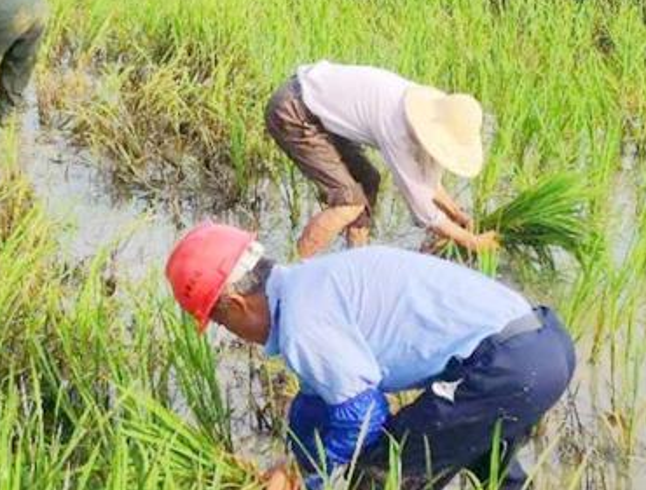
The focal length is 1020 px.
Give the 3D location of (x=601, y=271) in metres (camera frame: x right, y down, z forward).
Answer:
(0.66, 0.06, 2.41)

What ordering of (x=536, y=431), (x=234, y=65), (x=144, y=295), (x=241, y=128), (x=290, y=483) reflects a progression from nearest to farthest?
1. (x=290, y=483)
2. (x=536, y=431)
3. (x=144, y=295)
4. (x=241, y=128)
5. (x=234, y=65)

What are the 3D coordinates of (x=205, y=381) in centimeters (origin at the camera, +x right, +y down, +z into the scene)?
(-23, 26, 203)

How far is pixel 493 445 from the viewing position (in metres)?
1.68

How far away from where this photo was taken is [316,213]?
3276mm

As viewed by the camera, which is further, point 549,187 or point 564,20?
point 564,20

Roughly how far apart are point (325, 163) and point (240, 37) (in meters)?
1.41

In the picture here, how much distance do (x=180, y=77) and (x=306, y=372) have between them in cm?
271

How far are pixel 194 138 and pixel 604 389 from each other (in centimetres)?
200

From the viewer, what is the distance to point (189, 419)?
2.15 m

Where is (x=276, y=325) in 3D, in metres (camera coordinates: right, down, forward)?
(-0.07, 0.13, 1.72)

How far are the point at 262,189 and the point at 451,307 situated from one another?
6.03 ft

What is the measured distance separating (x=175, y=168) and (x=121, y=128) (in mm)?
263

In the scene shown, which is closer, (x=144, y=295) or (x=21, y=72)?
(x=144, y=295)

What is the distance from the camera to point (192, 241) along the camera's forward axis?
173cm

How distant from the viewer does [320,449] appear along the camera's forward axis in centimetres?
167

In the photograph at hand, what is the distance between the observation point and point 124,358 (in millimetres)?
2113

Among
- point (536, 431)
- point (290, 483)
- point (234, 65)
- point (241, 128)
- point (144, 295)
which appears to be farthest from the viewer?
point (234, 65)

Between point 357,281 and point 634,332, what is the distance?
3.39ft

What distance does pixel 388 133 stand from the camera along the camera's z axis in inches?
103

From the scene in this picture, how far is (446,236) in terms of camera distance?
260 centimetres

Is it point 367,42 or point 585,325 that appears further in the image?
point 367,42

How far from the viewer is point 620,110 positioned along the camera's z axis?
11.7 feet
